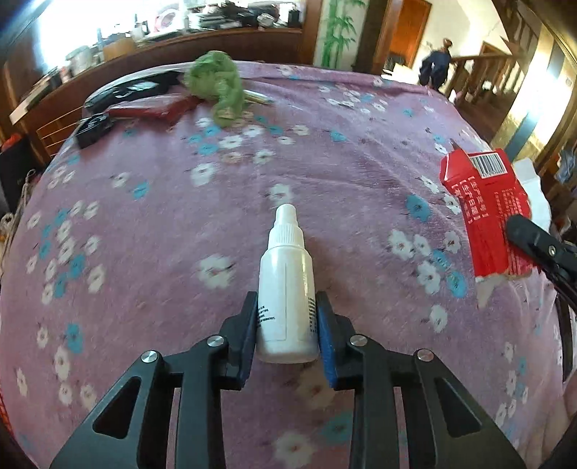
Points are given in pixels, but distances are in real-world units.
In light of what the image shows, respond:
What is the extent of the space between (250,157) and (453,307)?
0.220 meters

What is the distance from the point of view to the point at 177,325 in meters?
0.114

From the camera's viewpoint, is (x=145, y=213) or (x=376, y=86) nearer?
(x=145, y=213)

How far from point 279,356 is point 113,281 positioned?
5.02 inches

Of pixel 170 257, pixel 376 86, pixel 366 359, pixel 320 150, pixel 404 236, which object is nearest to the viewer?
pixel 366 359

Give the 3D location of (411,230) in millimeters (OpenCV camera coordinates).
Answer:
(107, -4, 173)

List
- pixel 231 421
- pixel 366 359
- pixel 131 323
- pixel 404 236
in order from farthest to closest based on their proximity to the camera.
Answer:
1. pixel 404 236
2. pixel 131 323
3. pixel 231 421
4. pixel 366 359

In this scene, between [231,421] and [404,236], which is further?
[404,236]

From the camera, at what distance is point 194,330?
0.374 feet

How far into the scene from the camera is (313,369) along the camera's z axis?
4.28 inches

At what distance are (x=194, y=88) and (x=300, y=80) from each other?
0.194 m

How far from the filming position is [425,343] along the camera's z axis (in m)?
0.119

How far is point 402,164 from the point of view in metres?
0.225

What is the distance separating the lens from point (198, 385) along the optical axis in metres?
0.051

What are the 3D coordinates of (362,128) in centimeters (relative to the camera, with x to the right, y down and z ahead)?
(9.7, -13.9, 25.8)

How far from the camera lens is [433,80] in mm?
1714

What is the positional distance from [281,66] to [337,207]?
33.3 cm

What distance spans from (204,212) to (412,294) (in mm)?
167

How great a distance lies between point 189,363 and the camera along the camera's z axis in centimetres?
6.0

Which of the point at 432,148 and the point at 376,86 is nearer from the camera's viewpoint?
the point at 432,148

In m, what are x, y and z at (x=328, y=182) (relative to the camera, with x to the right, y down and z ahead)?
(0.035, -0.046, 0.190)

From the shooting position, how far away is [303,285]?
0.104 m

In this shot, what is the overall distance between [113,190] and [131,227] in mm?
63
